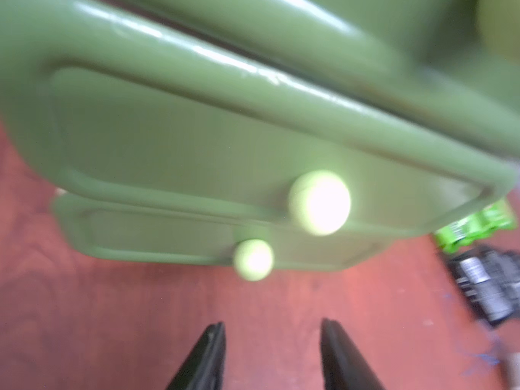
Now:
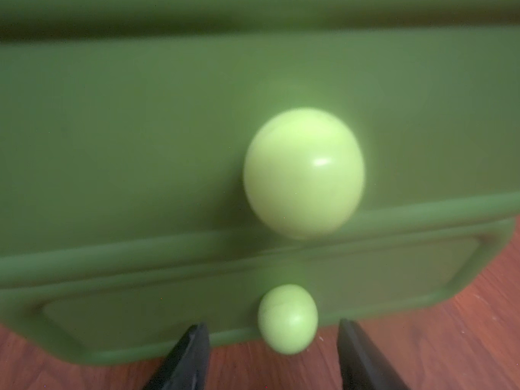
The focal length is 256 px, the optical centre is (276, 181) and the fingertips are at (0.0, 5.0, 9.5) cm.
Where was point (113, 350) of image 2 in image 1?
[116, 250]
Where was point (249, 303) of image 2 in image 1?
[228, 244]
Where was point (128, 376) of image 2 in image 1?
[114, 270]
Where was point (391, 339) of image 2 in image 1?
[301, 285]
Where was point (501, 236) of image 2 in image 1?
[384, 245]
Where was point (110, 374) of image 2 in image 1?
[98, 265]
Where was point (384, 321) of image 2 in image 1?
[300, 273]
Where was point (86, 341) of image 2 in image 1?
[101, 240]
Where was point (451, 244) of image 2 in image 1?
[355, 242]
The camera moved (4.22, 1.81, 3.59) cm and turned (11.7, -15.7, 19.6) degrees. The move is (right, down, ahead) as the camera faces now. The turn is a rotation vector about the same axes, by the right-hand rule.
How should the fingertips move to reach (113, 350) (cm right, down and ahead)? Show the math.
Same point in image 1: (116, 250)
Lens distortion: small
Corrected for the turn = (116, 250) rotated by (-11.7, 15.7, -19.6) degrees = (229, 337)
Disparity in x = 229 − 113 = 116 px
Pixels from centre = 229 − 276 = -47 px
Depth = (focal length × move right − pixels from centre × move ahead) / disparity = (256 × 4.22 − (-47) × 3.59) / 116 = (1080.32 − (-168.73)) / 116 = 1249.05 / 116 = 10.8 cm
Right of the camera ≈ -6.9 cm
Down from the camera ≈ 6.7 cm
From the fingertips = (right, down, depth) − fingertips = (-6.9, 6.7, 10.8) − (0.0, 5.0, 9.5) = (-6.9, 1.7, 1.3) cm
Between the fingers? no
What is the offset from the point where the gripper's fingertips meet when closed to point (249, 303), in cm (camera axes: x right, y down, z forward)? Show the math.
Same point in image 1: (228, 244)
Lens distortion: small
Corrected for the turn = (228, 244) rotated by (-11.7, 15.7, -19.6) degrees = (332, 304)
Disparity in x = 332 − 249 = 83 px
Pixels from centre = 332 − 276 = 56 px
Depth = (focal length × move right − pixels from centre × move ahead) / disparity = (256 × 4.22 − 56 × 3.59) / 83 = (1080.32 − 201.04) / 83 = 879.28 / 83 = 10.6 cm
Right of the camera ≈ -1.1 cm
Down from the camera ≈ 4.7 cm
From the fingertips = (right, down, depth) − fingertips = (-1.1, 4.7, 10.6) − (0.0, 5.0, 9.5) = (-1.1, -0.3, 1.1) cm
Between the fingers? maybe
